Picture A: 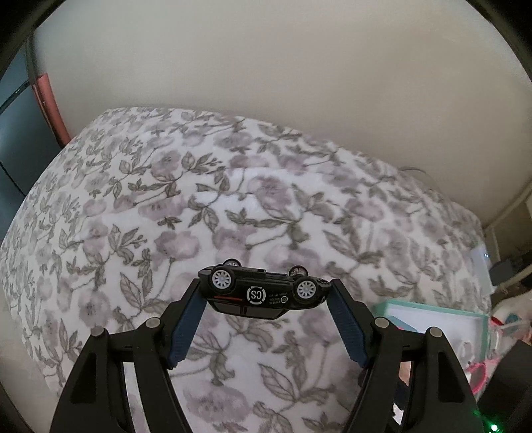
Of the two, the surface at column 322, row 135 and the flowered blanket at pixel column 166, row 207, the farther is the surface at column 322, row 135.
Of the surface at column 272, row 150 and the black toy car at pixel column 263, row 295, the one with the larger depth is the surface at column 272, row 150.
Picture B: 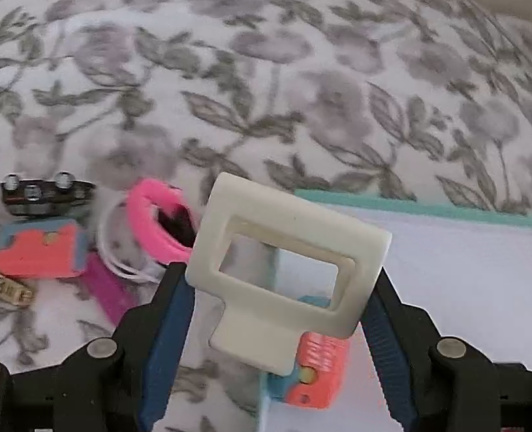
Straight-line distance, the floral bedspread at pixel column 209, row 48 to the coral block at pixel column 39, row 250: 215 mm.
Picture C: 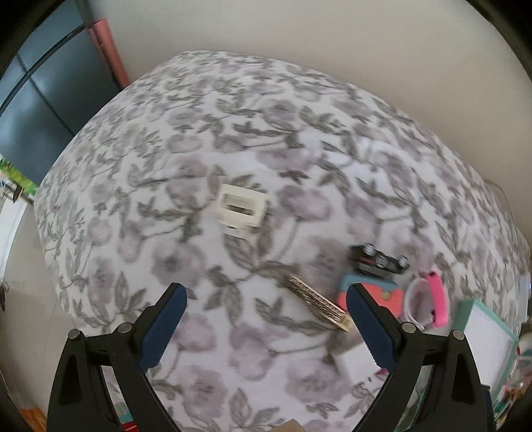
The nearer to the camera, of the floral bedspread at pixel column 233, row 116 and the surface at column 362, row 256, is the surface at column 362, row 256.
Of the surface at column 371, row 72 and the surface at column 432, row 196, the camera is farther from the surface at column 371, row 72.
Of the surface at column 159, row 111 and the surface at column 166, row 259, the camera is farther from the surface at column 159, row 111.
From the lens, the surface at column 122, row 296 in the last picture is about 206 mm away.
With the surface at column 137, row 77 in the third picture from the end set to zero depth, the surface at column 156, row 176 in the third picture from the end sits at -86 mm.
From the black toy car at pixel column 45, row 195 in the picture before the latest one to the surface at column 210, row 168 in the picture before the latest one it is 121 mm.
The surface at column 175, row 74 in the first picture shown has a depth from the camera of 388 mm.
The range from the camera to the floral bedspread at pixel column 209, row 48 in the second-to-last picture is 322 mm.
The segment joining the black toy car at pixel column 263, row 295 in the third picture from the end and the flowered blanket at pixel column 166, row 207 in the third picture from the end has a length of 241 mm.
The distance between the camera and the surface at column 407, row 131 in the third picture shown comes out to 284 mm.
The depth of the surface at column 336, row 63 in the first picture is 281 mm.
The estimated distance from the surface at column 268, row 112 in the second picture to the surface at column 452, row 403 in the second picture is 276 mm.
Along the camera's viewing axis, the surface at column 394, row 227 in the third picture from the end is 291 mm out.
